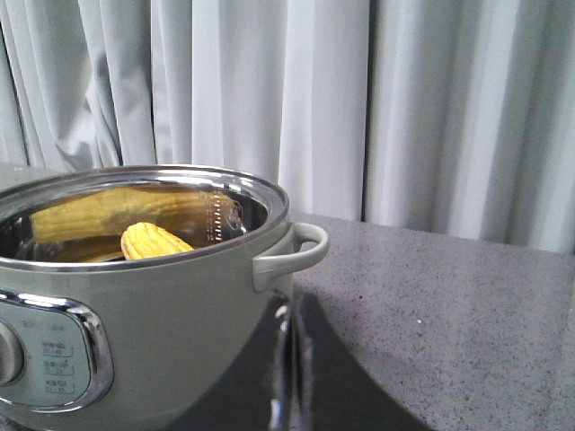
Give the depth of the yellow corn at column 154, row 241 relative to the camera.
37.7 cm
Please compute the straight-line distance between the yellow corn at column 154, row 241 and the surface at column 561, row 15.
56.6 cm
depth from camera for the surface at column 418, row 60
62.0 cm
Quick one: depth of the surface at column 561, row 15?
56.2 cm
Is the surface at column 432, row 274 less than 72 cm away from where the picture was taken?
yes
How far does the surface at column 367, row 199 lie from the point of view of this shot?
72.0 cm
